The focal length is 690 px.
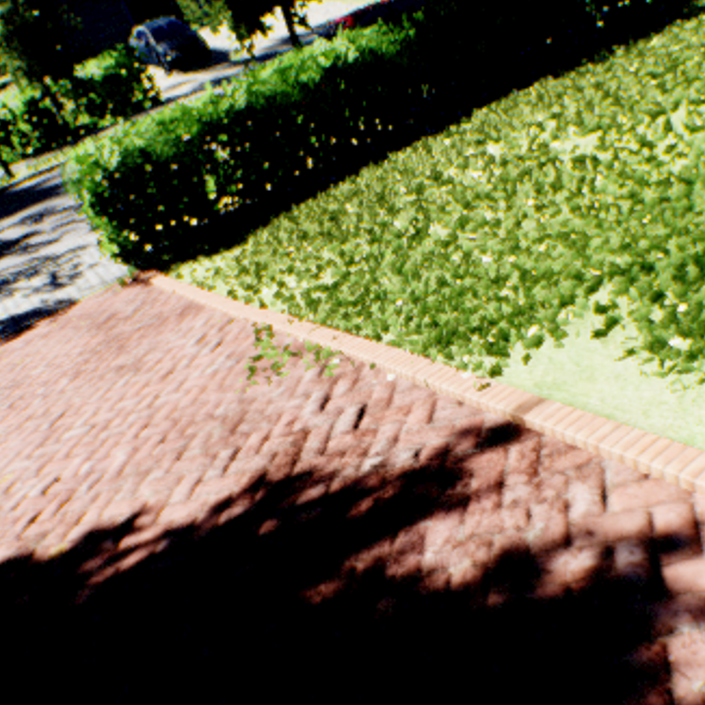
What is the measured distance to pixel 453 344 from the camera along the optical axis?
466 centimetres

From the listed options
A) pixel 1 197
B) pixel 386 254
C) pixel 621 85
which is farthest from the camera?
pixel 1 197

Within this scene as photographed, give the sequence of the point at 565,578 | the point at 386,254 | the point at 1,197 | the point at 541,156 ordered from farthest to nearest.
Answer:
the point at 1,197, the point at 541,156, the point at 386,254, the point at 565,578

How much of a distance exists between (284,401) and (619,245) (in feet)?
8.38

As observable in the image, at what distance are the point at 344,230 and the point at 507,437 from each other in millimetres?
5185

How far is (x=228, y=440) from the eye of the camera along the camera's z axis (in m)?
4.72

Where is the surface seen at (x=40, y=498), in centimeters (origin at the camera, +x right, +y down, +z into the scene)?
(-224, 108, 505)

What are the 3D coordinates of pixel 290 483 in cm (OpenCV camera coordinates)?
(-34, 77, 395)

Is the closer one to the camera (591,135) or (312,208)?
(591,135)

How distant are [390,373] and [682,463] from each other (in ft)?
7.23

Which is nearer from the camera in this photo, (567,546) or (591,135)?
(567,546)

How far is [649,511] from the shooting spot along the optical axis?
2.74 metres

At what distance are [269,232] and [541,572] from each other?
324 inches

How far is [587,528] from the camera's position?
110 inches

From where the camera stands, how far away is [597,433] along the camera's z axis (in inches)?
126

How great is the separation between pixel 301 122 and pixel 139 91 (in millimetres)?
17004

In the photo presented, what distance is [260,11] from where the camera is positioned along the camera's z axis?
1319 centimetres

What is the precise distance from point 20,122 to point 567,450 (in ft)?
85.7

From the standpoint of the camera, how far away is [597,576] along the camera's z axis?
2.55 m

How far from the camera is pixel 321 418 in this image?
4499 millimetres

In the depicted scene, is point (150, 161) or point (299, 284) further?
point (150, 161)

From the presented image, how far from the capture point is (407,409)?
4.19 m

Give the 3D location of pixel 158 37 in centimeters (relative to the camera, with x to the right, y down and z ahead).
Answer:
(-746, -1210, 2945)
